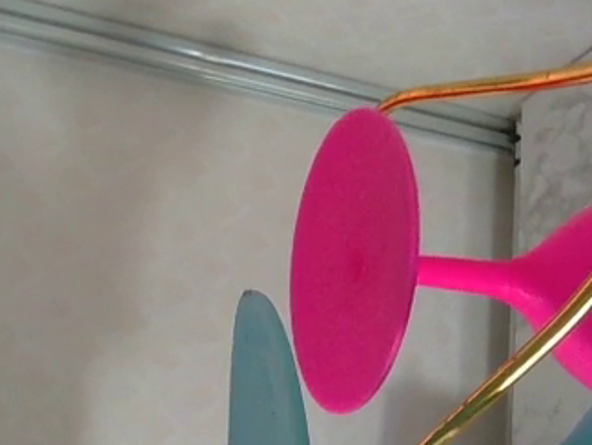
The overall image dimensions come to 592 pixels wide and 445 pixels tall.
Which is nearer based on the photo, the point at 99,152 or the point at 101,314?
the point at 101,314

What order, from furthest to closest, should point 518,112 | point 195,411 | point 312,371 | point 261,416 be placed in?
point 518,112 → point 195,411 → point 312,371 → point 261,416

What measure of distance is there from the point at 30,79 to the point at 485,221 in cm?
51.9

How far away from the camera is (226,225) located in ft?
2.463

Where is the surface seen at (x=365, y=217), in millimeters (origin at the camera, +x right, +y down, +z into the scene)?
(16, -1, 168)

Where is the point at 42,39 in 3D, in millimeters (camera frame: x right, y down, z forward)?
(-248, -178, 728)

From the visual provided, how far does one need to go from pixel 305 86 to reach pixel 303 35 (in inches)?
2.89

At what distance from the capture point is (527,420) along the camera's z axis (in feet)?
2.201

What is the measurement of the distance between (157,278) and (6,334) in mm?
149

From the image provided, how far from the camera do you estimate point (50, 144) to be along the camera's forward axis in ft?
2.358

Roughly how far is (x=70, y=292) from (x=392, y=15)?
1.309 feet

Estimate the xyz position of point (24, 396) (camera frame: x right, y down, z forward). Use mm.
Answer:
(-247, 158, 641)

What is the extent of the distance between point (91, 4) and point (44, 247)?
0.784 feet

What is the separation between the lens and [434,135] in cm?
84.9

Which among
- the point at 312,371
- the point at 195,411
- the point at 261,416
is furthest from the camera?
the point at 195,411

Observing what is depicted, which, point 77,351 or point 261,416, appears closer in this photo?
point 261,416

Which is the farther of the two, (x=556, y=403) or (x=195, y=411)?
(x=195, y=411)

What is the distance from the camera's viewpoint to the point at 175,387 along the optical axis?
686 mm

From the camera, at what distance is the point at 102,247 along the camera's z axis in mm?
705

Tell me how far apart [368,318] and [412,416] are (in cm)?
63.1

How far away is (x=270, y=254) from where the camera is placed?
2.480 feet

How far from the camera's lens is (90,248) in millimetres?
701

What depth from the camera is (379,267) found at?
0.155m
